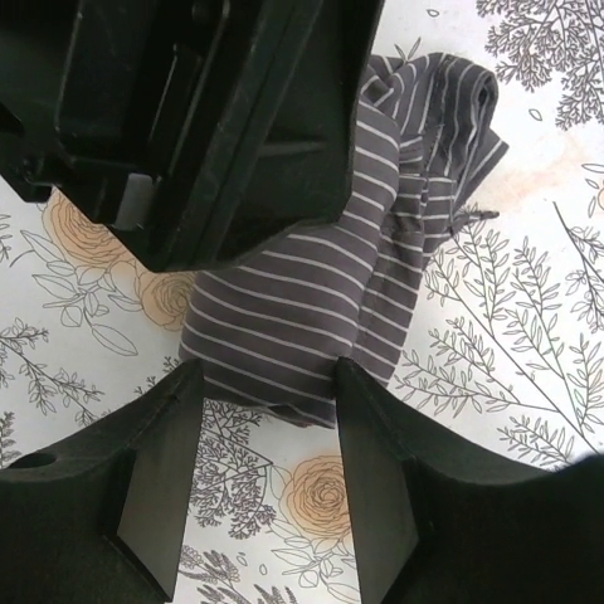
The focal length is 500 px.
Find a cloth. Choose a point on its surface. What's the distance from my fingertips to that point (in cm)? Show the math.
Where the fingertips would meet: at (268, 371), depth ~ 14.9 cm
Cloth: at (330, 292), depth ~ 15.2 cm
Forward = object depth - fingertip depth = 15.2 - 14.9 = 0.3 cm
Right of the fingertips ~ 1.9 cm
Down from the fingertips ~ -2.4 cm
Straight-line distance = sqrt(forward**2 + right**2 + down**2) = sqrt(0.3**2 + 1.9**2 + (-2.4)**2) = 3.1 cm
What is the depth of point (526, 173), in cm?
17.7
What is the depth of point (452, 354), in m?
0.193
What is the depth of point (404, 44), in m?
0.170
